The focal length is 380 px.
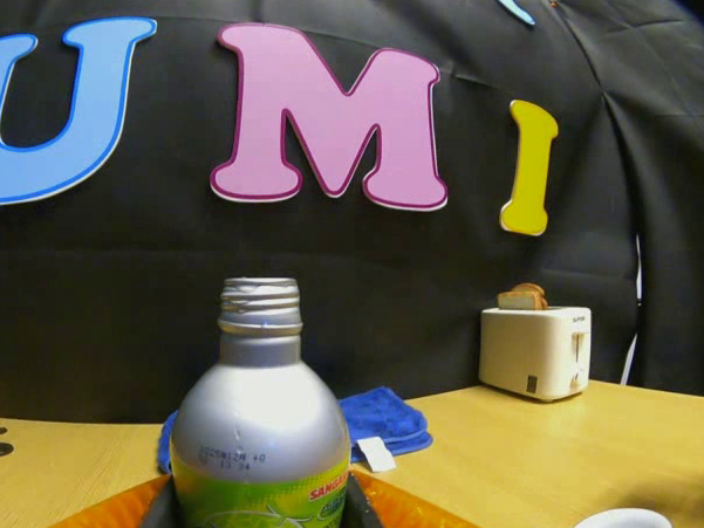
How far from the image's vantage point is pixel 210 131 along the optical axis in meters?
0.410

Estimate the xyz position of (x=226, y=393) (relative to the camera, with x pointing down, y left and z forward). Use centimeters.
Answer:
(4.1, 3.4, 9.4)

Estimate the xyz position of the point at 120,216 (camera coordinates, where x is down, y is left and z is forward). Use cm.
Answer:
(-7.1, 26.4, 37.2)

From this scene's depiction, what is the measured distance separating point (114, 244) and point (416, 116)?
45.2 cm

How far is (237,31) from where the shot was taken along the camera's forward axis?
16.44 inches

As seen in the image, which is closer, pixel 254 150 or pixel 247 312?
pixel 247 312

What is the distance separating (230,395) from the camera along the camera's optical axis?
93 millimetres

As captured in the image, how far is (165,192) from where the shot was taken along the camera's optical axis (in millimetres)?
392

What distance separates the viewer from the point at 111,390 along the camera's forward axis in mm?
351

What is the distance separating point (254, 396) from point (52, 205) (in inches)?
16.63

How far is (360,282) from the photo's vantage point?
19.17 inches

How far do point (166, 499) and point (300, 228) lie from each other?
390mm

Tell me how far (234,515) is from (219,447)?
0.086 feet

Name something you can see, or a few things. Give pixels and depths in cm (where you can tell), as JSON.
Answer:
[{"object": "green melon-soda label", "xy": [259, 472], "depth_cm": 8.2}, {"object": "light wooden table", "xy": [542, 461]}]

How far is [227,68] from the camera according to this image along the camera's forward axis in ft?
1.375

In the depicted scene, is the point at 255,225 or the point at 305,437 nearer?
the point at 305,437

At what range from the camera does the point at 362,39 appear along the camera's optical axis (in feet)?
1.638

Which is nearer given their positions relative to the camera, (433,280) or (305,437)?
(305,437)
